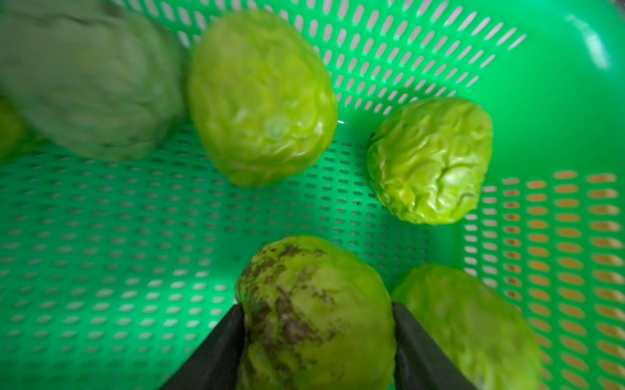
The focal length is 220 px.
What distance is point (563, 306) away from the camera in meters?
0.11

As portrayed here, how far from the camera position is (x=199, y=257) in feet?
0.43

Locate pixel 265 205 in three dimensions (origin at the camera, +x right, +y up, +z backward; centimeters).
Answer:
(-3.2, -0.8, -14.2)

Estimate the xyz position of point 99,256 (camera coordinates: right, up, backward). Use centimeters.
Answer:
(-11.8, -3.3, -11.9)

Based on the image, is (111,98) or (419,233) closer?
(111,98)

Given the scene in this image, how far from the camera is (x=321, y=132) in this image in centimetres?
9.7

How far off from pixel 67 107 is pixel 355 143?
0.14 metres

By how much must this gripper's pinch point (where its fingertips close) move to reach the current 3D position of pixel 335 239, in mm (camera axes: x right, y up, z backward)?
(13, 21, -56)

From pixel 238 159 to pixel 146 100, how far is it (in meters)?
0.04

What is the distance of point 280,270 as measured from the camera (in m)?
0.08

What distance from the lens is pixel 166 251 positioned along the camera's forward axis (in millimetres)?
127

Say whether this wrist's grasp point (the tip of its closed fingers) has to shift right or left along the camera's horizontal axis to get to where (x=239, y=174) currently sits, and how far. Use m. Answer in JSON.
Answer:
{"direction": "left", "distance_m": 0.033}

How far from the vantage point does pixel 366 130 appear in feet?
0.53

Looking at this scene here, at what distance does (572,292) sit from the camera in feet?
0.36

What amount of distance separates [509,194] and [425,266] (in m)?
0.07

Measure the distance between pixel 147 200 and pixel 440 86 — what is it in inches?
7.25

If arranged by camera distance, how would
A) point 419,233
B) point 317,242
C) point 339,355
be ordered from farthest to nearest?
point 419,233 > point 317,242 > point 339,355

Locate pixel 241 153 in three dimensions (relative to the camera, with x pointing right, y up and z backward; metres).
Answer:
(-0.030, 0.015, -0.088)

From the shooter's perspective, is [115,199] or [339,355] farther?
[115,199]

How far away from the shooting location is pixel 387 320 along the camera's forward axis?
0.08m

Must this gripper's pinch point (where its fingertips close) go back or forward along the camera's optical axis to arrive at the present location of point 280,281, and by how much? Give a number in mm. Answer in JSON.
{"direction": "back", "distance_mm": 22}

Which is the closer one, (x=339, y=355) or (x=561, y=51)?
(x=339, y=355)

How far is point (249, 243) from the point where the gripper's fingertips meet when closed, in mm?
63

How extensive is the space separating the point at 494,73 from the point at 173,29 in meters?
0.17

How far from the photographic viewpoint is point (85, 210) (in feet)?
0.39

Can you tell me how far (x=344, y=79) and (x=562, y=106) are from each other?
11.5 centimetres

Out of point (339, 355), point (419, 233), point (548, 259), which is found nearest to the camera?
point (339, 355)
